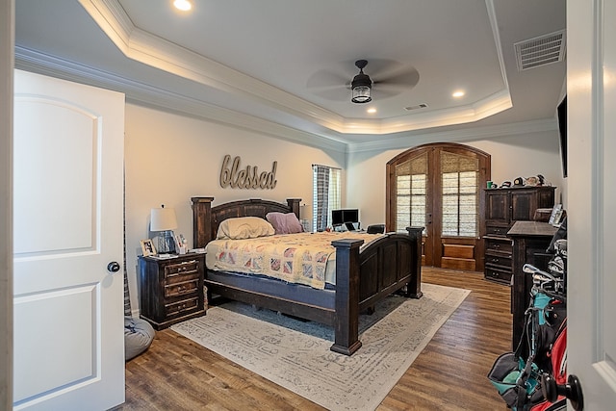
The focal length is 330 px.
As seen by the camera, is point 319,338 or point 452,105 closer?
point 319,338

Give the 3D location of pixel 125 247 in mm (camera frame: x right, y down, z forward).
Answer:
(-2043, 474, 3658)

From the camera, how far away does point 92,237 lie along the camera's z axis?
6.56 ft

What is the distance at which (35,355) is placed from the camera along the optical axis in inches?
71.4

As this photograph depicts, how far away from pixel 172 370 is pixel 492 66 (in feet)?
14.6

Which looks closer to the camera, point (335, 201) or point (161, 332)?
point (161, 332)

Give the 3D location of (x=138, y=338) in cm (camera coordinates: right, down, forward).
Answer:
(-149, 117, 287)

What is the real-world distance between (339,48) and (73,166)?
254 cm

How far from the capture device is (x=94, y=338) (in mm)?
2012

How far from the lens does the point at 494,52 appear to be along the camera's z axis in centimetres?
334

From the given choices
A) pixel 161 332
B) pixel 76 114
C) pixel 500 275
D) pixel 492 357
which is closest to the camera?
pixel 76 114

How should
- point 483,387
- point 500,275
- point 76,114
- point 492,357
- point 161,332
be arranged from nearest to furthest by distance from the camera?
1. point 76,114
2. point 483,387
3. point 492,357
4. point 161,332
5. point 500,275

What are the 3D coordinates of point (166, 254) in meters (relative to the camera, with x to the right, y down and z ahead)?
(-1.58, 0.55, 3.67)

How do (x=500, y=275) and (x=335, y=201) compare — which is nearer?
(x=500, y=275)

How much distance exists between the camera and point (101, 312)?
6.66ft

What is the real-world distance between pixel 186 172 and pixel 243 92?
1.27 metres

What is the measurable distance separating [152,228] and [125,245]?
16.2 inches

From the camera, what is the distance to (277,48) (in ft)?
10.8

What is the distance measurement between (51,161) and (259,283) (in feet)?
7.53

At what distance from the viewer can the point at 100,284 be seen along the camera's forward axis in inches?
79.4

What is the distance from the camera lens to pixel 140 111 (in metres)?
3.78

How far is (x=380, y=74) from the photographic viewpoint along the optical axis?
3.93 meters

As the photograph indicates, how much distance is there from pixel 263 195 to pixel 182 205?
1.51 meters
